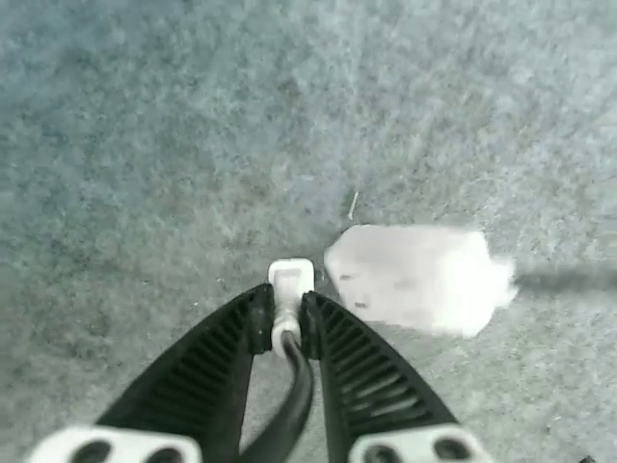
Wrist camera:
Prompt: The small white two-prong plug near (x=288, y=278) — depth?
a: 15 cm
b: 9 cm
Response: a: 15 cm

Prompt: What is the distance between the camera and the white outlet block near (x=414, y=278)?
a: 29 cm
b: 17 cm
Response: b: 17 cm

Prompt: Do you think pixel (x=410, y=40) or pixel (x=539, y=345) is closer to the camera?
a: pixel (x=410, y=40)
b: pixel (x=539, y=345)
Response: a: pixel (x=410, y=40)

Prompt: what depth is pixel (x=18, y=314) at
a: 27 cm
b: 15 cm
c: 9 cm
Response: b: 15 cm

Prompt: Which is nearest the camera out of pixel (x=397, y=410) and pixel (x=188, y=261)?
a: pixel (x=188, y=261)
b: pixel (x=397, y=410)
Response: b: pixel (x=397, y=410)

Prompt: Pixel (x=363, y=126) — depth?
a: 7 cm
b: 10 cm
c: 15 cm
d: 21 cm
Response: c: 15 cm

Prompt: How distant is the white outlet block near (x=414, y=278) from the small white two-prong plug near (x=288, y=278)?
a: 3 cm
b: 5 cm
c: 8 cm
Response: b: 5 cm

